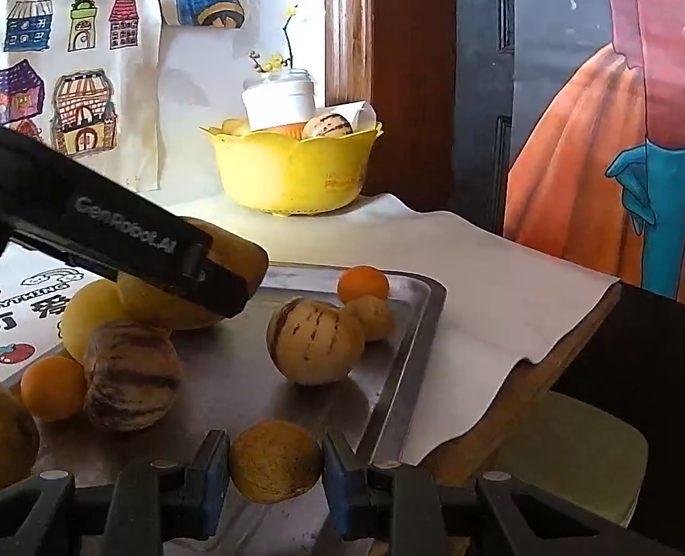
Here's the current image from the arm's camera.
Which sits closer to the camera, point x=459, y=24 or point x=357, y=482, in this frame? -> point x=357, y=482
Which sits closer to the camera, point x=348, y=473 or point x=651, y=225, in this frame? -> point x=348, y=473
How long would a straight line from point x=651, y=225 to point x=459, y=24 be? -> ~16.7 inches
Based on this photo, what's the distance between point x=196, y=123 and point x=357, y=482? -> ~23.5 inches
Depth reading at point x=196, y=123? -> ~24.1 inches
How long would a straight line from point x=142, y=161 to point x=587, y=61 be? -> ~24.8 inches
